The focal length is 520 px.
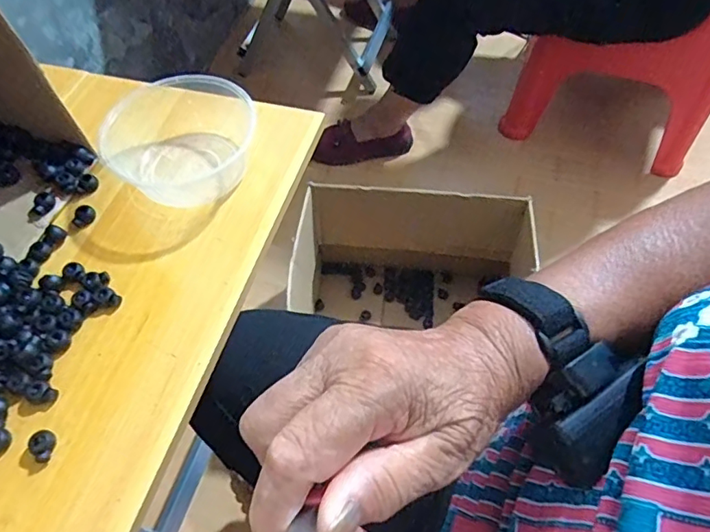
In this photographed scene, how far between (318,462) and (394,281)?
2.733ft

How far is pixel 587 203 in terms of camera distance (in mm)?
1118

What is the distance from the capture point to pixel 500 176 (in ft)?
3.805

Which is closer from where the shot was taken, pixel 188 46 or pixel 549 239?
pixel 549 239

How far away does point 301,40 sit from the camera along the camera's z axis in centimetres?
143.6

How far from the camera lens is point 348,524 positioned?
17.7cm

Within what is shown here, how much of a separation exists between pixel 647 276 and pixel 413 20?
116.5 centimetres

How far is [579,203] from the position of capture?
111.5 centimetres

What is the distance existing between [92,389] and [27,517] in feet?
0.307

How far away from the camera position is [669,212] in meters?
0.288

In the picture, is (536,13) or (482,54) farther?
(482,54)

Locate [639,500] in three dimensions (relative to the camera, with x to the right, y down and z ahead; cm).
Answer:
(10.7, 8.8, 19.7)

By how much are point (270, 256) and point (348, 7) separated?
914mm

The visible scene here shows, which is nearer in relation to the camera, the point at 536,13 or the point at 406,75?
the point at 536,13

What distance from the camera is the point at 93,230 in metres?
0.490

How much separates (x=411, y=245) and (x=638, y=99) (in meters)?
0.657

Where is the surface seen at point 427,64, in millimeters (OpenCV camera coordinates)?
(192, -533, 1385)

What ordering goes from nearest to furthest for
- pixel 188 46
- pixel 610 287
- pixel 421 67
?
1. pixel 610 287
2. pixel 188 46
3. pixel 421 67

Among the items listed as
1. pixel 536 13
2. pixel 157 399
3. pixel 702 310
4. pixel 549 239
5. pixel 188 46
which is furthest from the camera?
pixel 188 46

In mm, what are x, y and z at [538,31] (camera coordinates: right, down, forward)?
(351, -448, 1000)

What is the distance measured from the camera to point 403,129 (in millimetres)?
1140

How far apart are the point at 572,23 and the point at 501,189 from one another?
0.351 metres

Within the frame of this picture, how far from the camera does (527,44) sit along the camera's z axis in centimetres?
131.8
